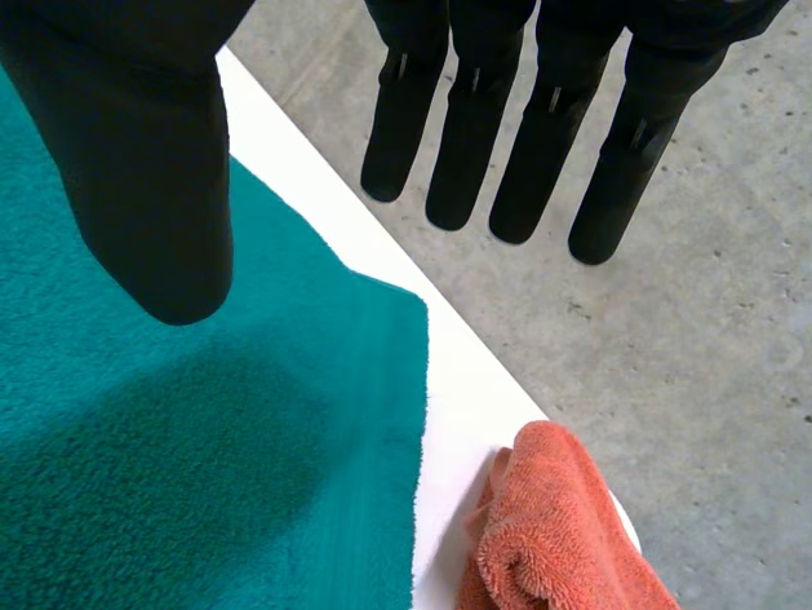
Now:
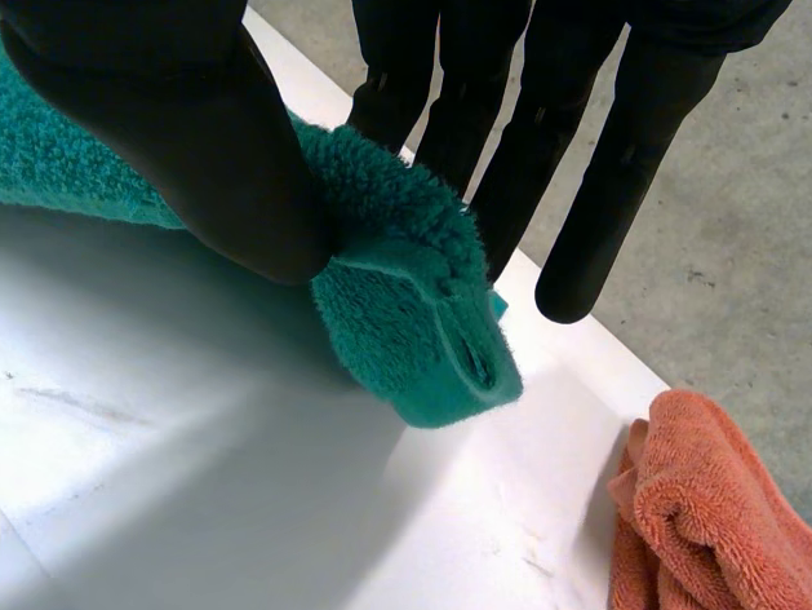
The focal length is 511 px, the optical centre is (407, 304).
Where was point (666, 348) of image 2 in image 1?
[542, 373]
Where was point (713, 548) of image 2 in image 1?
[546, 601]
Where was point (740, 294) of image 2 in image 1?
[611, 328]
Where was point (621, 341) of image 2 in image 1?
[502, 363]
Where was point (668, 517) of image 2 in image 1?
[508, 566]
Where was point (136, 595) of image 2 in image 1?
out of view
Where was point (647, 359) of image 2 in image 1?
[524, 383]
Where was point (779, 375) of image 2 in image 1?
[636, 407]
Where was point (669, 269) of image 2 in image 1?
[551, 298]
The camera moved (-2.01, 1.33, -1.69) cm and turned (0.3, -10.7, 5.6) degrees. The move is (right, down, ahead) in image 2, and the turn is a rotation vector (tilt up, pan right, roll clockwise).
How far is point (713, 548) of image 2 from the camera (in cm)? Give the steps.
Same point in image 1: (546, 601)
Lens distortion: small
Corrected for the turn = (546, 601) rotated by (-0.3, 10.7, -5.6) degrees = (688, 607)
Parallax in y = 607 - 548 = 59 px
Pixels from centre = 607 - 304 = 303 px
Depth = (focal length · move down - pixels from centre · move ahead) / parallax = (511 · 1.33 - 303 · (-1.69)) / 59 = (679.63 - (-512.07)) / 59 = 1191.7 / 59 = 20.2 cm
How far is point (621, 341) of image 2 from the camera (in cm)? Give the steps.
Same point in image 1: (502, 363)
Lens distortion: small
Corrected for the turn = (502, 363) rotated by (-0.3, 10.7, -5.6) degrees = (611, 354)
Parallax in y = 354 - 341 = 13 px
Pixels from centre = 354 - 304 = 50 px
Depth = (focal length · move down - pixels from centre · move ahead) / parallax = (511 · 1.33 - 50 · (-1.69)) / 13 = (679.63 - (-84.5)) / 13 = 764.13 / 13 = 58.8 cm
